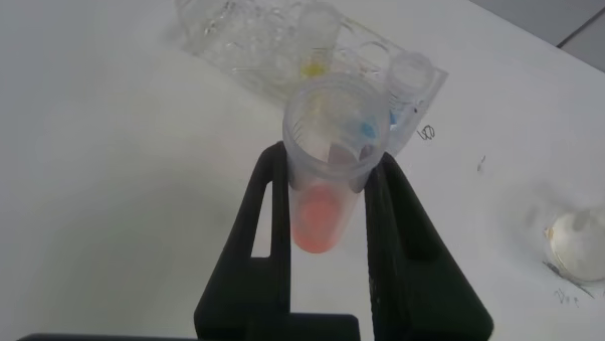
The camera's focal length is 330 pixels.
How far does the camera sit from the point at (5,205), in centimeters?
I'd estimate 29.6 cm.
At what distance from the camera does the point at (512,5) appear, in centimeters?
The depth is 37.9 cm.
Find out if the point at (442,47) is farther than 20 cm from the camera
Yes
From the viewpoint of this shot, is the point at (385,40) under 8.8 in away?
No
